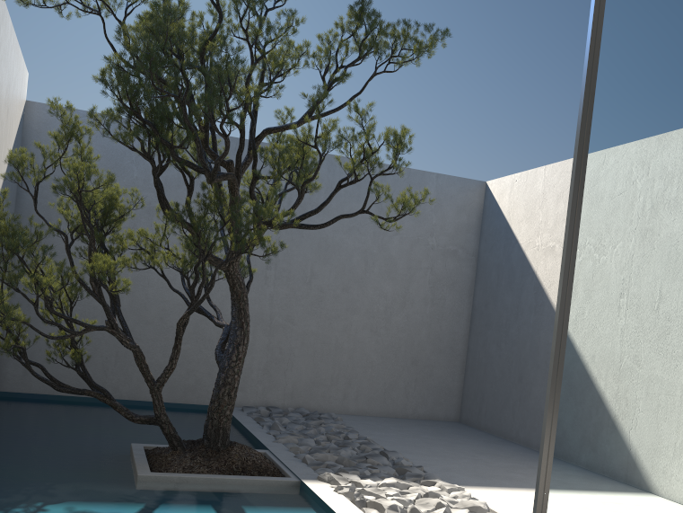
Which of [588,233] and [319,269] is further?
[319,269]

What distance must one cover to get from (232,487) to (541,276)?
4.08 meters

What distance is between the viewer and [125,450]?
219 inches

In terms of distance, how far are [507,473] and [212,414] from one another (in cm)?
236

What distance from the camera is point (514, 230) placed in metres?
8.31

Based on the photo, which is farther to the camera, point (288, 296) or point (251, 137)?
point (288, 296)

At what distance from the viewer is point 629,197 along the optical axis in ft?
9.03

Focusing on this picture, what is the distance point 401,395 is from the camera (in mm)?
8714

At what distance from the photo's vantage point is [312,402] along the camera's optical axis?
27.6 ft

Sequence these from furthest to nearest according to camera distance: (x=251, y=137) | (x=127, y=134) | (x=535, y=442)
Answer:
(x=535, y=442) > (x=251, y=137) > (x=127, y=134)

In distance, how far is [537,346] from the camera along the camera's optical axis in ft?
24.8

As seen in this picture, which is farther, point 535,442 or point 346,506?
point 535,442

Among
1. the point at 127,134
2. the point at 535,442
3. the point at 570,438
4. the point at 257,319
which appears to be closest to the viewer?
the point at 570,438

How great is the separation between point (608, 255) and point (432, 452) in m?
4.19

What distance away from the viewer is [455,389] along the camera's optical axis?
8.91 m

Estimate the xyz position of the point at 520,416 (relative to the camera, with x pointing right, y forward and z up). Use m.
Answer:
(1.76, 7.66, -1.57)

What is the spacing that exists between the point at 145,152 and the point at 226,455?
198 cm

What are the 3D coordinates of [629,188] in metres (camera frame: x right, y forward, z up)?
(1.00, 2.75, 0.23)

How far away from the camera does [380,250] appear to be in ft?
28.6

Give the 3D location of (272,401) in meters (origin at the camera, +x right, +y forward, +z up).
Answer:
(-0.73, 8.29, -1.52)

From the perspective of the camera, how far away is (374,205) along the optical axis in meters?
8.70

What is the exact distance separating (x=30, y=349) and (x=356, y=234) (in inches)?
137

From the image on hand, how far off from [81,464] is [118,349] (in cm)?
295
